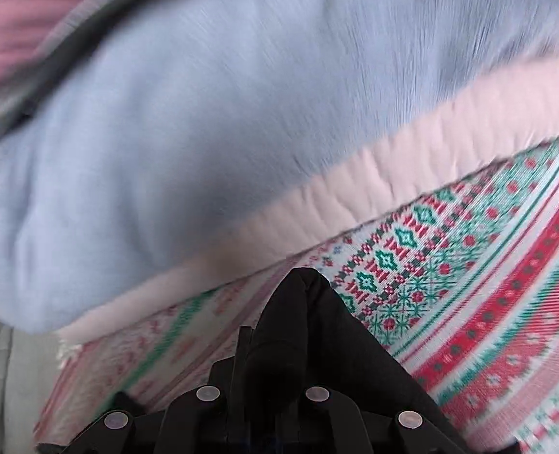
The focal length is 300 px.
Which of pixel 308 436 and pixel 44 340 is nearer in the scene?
pixel 308 436

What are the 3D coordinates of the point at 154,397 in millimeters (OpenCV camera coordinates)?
(-115, 157, 226)

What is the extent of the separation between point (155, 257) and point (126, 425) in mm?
152

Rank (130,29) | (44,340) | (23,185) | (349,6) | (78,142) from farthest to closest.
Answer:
(44,340) → (23,185) → (78,142) → (130,29) → (349,6)

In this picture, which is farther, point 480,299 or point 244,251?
point 244,251

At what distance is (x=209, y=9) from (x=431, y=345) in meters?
0.20

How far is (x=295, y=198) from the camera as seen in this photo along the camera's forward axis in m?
0.17

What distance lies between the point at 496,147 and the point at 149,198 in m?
0.21

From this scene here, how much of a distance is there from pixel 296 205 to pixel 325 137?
48 millimetres

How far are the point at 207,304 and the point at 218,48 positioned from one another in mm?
192

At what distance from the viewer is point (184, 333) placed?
23.8 cm

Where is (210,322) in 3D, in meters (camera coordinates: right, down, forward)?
(-0.056, 0.077, 0.228)

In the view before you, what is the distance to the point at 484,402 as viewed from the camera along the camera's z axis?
103mm

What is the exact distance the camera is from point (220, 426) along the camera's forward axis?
6.5 cm

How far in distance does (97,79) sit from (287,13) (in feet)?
0.39

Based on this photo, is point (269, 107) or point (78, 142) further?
point (78, 142)

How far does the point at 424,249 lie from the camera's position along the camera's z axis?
0.524 feet

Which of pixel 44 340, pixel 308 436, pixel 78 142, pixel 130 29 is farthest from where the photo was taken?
pixel 44 340

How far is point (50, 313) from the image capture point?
231 mm

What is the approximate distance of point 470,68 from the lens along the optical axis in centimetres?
10.3

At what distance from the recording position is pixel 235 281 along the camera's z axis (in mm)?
226

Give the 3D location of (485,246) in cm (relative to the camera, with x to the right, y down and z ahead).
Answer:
(11.5, 0.8, 13.8)

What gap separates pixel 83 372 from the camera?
1.038ft
